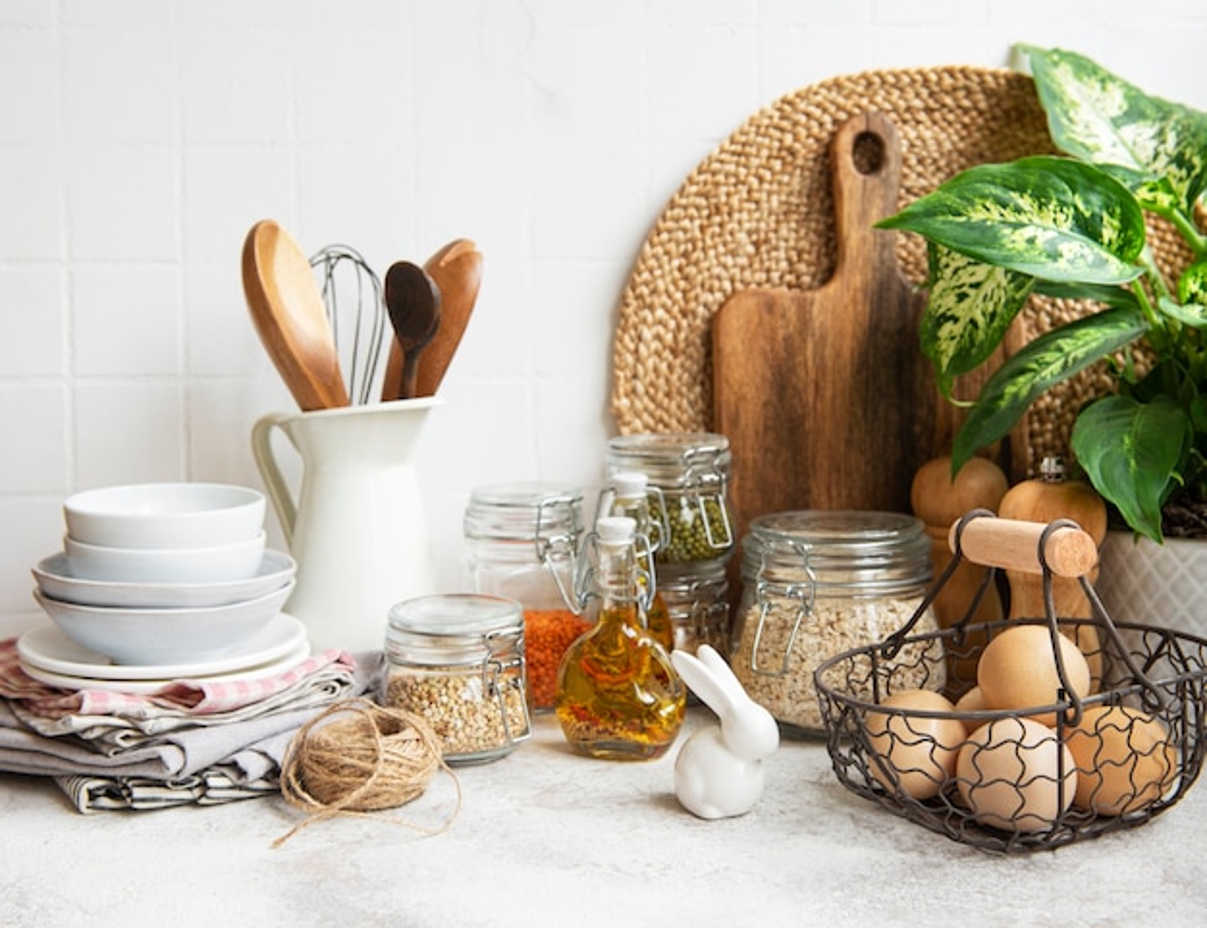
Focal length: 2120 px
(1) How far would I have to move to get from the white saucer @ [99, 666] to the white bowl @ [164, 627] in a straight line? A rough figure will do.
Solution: 5 centimeters
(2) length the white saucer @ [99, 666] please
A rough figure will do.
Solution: 16 centimeters
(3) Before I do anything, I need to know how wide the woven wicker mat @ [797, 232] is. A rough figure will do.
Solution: 31 centimeters
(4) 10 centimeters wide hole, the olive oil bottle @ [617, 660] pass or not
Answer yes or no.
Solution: yes
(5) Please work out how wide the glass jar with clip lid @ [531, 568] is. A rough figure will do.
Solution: 7 centimeters
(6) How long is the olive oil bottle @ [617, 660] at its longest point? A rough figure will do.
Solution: 14 centimeters
